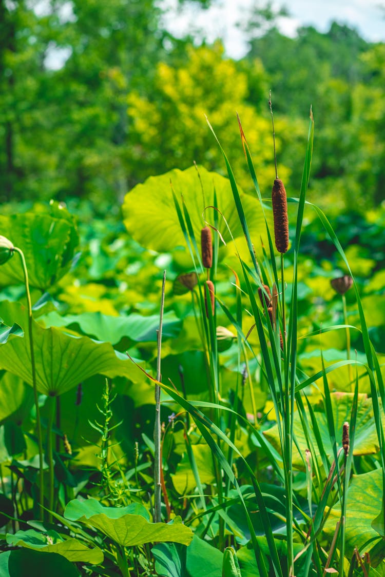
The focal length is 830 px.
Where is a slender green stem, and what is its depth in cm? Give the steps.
Location: (35, 387)
Endpoints: (19, 249), (42, 518)
Size in pixels = sqrt((42 - 19)^2 + (518 - 249)^2) = 270 px
Real size: about 57.6 cm
Distance from the camera = focal length * real size / size in pixels = 830 * 57.6 / 270 = 177.1 cm
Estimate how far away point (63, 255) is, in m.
2.33
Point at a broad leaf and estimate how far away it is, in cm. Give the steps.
Location: (117, 326)
Endpoints: (38, 320), (179, 329)
Size in pixels = sqrt((179 - 38)^2 + (329 - 320)^2) = 141 px
Real size: about 41.0 cm
Distance from the camera = focal length * real size / size in pixels = 830 * 41.0 / 141 = 241.3 cm
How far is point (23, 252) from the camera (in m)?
2.28
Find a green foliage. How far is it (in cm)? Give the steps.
Location: (128, 523)
Endpoints: (65, 509), (192, 537)
Size in pixels = sqrt((192 - 65)^2 + (537 - 509)^2) = 130 px
Real size: about 24.1 cm
Distance from the camera = focal length * real size / size in pixels = 830 * 24.1 / 130 = 153.9 cm
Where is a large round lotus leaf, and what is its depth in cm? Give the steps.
Location: (187, 187)
Endpoints: (123, 210), (260, 207)
Size in pixels = sqrt((260 - 123)^2 + (210 - 207)^2) = 137 px
Real size: about 38.4 cm
Distance from the camera = focal length * real size / size in pixels = 830 * 38.4 / 137 = 232.6 cm
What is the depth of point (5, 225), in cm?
227.5
